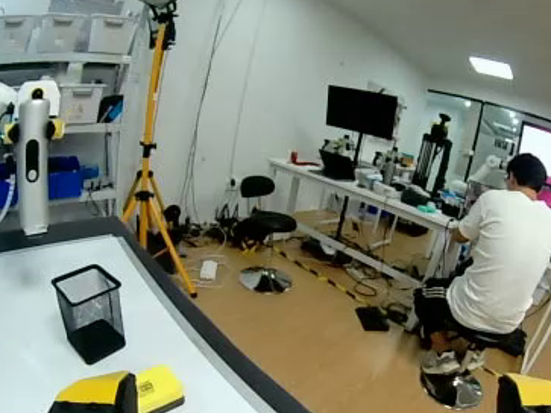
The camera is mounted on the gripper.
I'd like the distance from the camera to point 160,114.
Approx. 2.44 m.
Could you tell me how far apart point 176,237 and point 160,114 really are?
Approx. 1.01 m.
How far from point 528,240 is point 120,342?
Approx. 1.34 m.
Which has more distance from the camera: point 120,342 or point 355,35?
Point 355,35.
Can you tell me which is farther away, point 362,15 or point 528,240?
Point 362,15.
